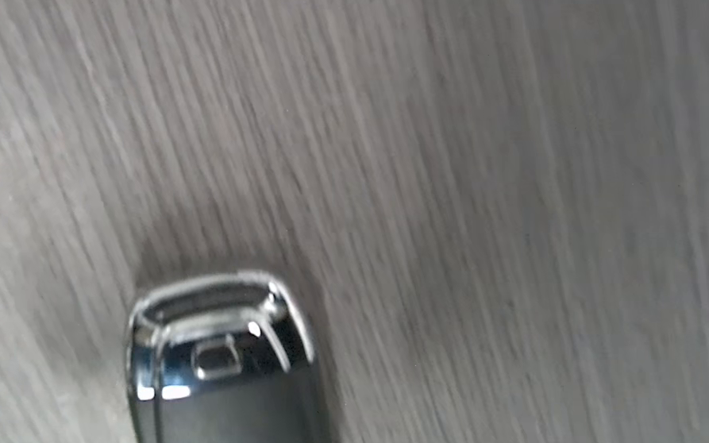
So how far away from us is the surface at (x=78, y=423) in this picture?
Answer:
10.6 cm
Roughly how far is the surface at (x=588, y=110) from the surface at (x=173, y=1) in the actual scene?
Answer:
8.1 cm
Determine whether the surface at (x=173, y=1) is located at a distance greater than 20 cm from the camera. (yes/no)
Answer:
No
